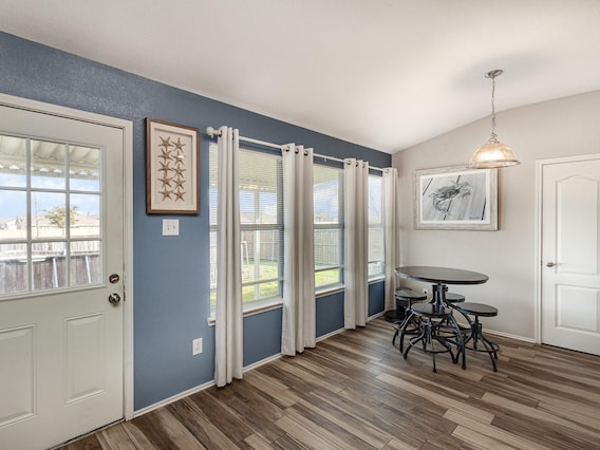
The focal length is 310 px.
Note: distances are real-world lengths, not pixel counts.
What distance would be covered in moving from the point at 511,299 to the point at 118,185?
420 centimetres

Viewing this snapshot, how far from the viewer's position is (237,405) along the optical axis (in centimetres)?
227

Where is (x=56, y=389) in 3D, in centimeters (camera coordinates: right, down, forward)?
(-145, 98, 183)

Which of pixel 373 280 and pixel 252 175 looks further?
pixel 373 280

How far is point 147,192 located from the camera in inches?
84.9

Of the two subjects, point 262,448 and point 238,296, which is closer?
point 262,448

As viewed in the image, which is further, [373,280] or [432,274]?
[373,280]

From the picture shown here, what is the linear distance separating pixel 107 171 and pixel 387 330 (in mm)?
3409

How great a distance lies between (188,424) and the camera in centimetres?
206

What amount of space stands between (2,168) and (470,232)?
4421 millimetres

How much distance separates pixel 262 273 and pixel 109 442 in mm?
1627

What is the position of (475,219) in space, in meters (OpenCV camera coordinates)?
(2.18, -0.07, 3.87)

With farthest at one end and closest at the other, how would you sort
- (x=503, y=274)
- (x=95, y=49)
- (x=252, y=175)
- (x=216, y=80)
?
(x=503, y=274), (x=252, y=175), (x=216, y=80), (x=95, y=49)

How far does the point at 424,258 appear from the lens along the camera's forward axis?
4.36 m

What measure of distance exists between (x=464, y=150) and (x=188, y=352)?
153 inches

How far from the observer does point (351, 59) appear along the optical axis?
2363 millimetres

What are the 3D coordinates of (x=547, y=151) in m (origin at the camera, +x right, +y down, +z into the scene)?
(2.71, -0.80, 3.43)

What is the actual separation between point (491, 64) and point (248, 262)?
2.70 m

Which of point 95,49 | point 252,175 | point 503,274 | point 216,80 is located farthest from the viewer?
point 503,274

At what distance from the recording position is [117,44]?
6.07 feet

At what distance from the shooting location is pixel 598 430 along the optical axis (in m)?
2.04

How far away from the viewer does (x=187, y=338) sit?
7.85 ft

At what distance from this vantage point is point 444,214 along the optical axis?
4140mm
